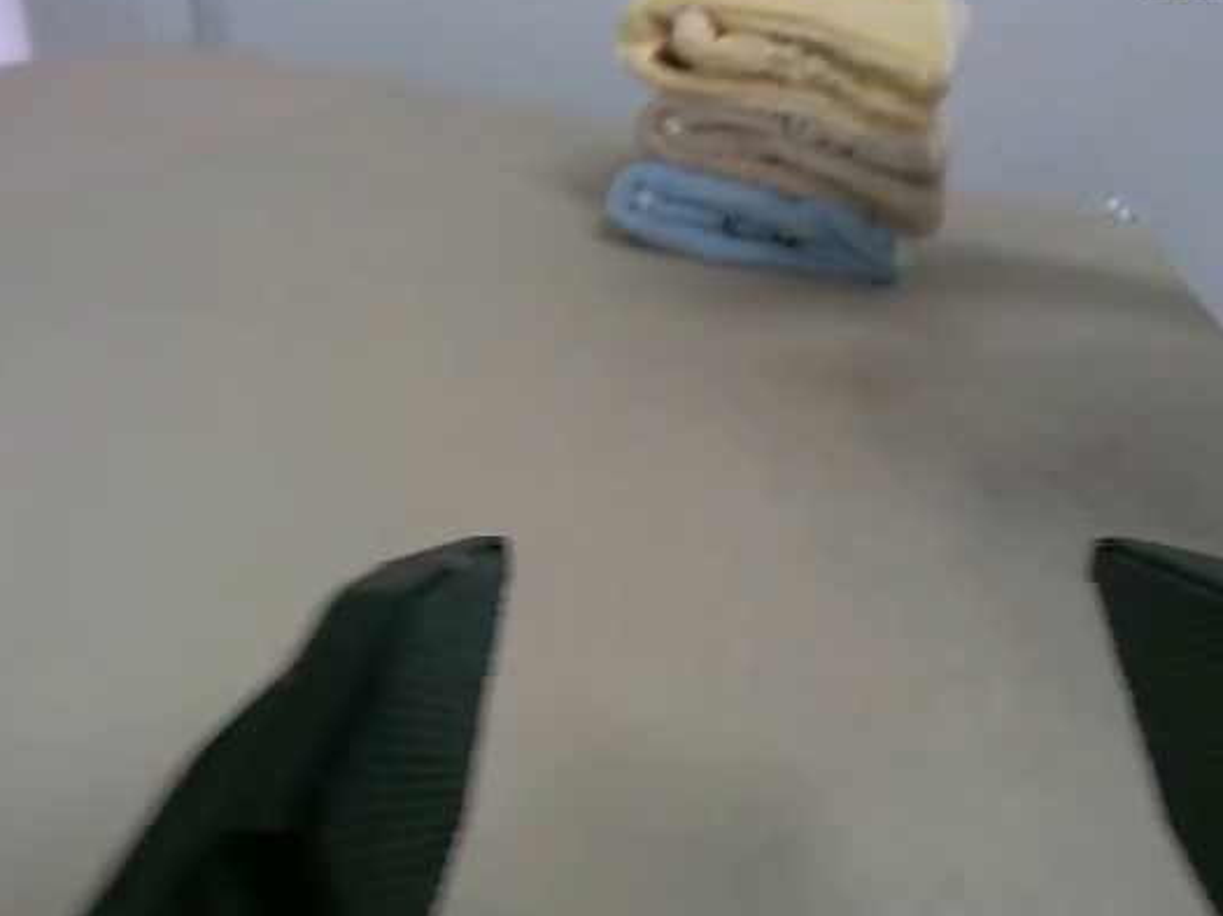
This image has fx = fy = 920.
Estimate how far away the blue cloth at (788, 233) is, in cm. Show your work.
Real size ≈ 14.1 cm
Edge pixels: (610, 195), (899, 258)
Size in pixels = √((899 − 610)² + (258 − 195)²) = 296 px
Depth = focal length × real size / size in pixels = 920 × 14.1 / 296 = 43.8 cm
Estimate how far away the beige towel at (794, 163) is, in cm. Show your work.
Real size ≈ 14.1 cm
Edge pixels: (639, 139), (941, 187)
Size in pixels = √((941 − 639)² + (187 − 139)²) = 306 px
Depth = focal length × real size / size in pixels = 920 × 14.1 / 306 = 42.4 cm
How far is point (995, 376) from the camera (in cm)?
37.3
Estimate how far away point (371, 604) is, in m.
0.08
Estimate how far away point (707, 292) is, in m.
0.41
